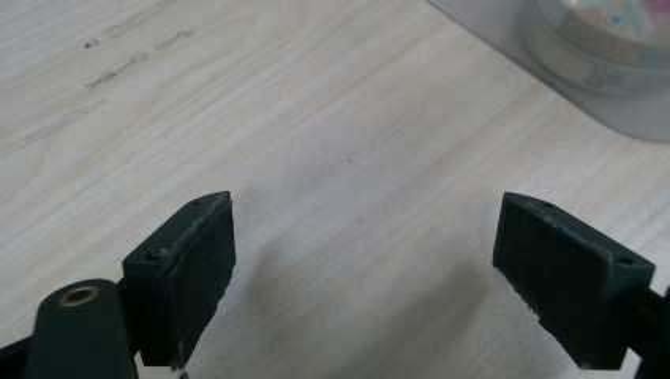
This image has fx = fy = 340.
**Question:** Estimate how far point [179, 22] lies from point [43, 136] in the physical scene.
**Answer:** 7.7cm

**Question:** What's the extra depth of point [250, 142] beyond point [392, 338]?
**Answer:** 2.9cm

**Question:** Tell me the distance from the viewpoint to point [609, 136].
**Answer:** 12.6cm

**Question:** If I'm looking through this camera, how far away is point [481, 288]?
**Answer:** 10.9cm

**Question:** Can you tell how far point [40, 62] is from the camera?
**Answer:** 15.6cm

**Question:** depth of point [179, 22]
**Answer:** 16.2cm

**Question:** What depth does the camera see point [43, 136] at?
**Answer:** 14.0cm

